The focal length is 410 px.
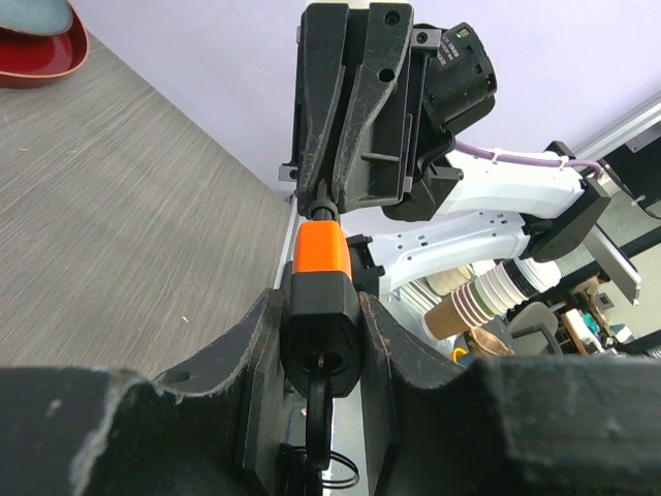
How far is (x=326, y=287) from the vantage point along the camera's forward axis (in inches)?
4.46

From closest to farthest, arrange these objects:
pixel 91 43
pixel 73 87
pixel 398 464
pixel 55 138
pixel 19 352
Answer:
1. pixel 398 464
2. pixel 19 352
3. pixel 55 138
4. pixel 73 87
5. pixel 91 43

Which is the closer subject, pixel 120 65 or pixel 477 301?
pixel 120 65

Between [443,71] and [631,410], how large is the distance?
285mm

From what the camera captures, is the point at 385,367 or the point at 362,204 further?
the point at 362,204

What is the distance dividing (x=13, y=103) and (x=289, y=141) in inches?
15.59

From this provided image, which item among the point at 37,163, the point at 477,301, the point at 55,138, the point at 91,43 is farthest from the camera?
the point at 477,301

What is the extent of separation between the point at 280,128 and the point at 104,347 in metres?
0.474

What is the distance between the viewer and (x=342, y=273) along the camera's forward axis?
118 millimetres

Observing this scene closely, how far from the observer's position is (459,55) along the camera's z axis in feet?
0.901

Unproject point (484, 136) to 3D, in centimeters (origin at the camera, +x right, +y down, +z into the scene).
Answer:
(26.7, -19.7, 70.2)

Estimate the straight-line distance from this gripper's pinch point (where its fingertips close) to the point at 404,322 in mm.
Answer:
703

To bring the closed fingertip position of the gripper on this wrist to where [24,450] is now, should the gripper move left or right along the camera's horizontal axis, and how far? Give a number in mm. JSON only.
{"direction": "left", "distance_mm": 20}

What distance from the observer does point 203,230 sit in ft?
1.752

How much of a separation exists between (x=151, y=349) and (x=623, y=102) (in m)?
0.789

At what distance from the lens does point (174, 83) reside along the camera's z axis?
658 millimetres

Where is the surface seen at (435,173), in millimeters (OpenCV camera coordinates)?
(87, -65, 341)

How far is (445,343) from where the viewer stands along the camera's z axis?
908 mm

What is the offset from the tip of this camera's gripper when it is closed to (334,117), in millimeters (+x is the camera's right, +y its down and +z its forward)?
(5, -79, 36)

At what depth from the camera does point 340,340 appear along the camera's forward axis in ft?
0.359

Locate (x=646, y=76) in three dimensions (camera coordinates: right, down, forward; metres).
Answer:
(0.501, -0.276, 0.639)

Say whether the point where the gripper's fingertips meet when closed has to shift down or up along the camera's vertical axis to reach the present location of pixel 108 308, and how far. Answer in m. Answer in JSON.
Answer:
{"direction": "down", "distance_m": 0.036}

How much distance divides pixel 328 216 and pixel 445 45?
0.194 metres

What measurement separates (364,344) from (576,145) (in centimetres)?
76.5

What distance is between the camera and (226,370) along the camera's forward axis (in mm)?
77

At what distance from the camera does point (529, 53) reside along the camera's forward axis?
620 mm
